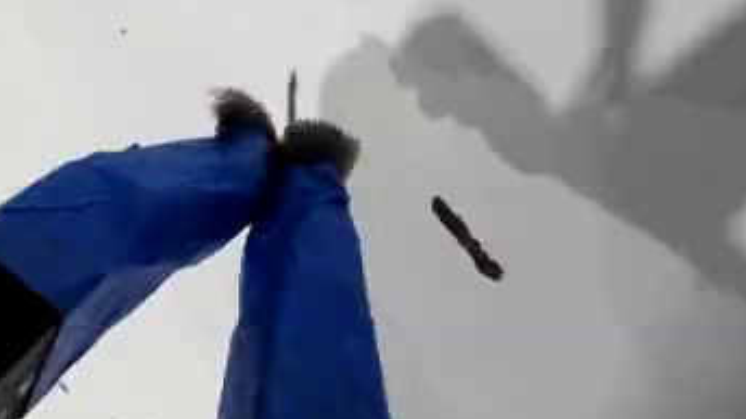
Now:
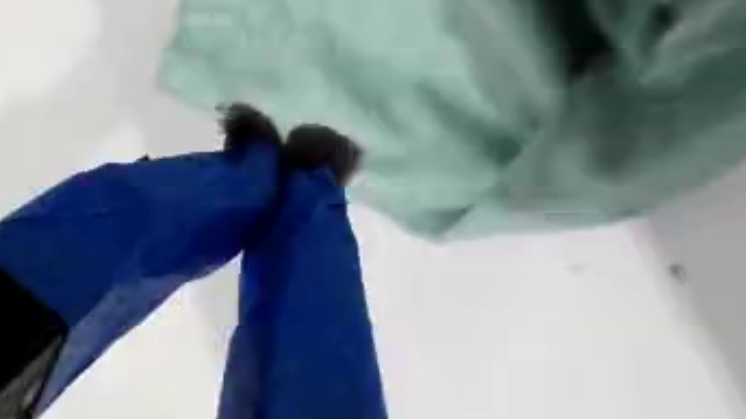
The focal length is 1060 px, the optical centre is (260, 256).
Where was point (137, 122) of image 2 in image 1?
out of view
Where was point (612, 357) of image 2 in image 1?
out of view
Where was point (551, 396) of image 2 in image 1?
out of view
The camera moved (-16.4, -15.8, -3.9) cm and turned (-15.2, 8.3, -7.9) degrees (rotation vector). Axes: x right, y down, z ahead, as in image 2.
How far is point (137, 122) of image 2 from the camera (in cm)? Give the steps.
Match in image 1: out of view, so can't triangulate
Depth ~ 35.3 cm
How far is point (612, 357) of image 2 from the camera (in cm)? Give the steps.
Match in image 1: out of view, so can't triangulate
Depth ~ 25.6 cm
